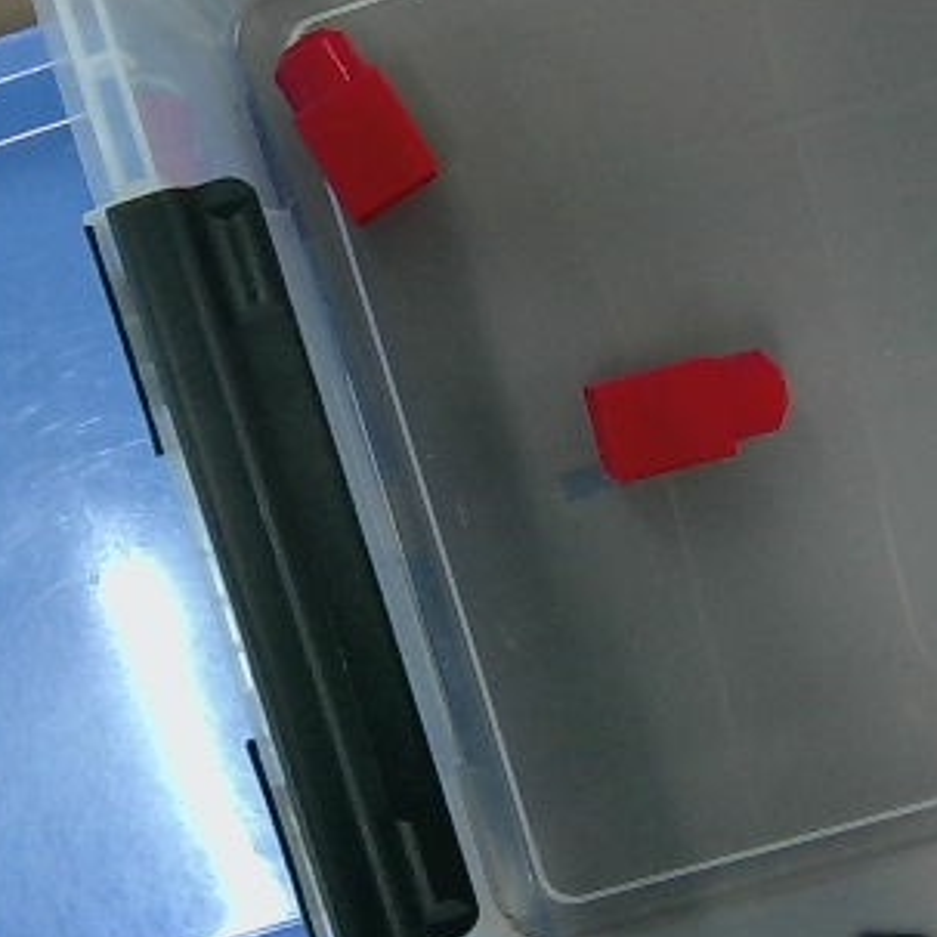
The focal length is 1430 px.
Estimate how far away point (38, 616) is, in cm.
49.1
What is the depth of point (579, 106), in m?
0.468
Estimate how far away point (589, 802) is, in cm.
48.4
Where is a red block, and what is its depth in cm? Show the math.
Location: (678, 415)
Endpoints: (594, 437), (786, 389)
Apparent span = sqrt((786 - 594)^2 + (437 - 389)^2) = 198 px
Actual span ≈ 6.2 cm
Distance = focal length * actual span / apparent span = 1430 * 6.2 / 198 = 44.8 cm
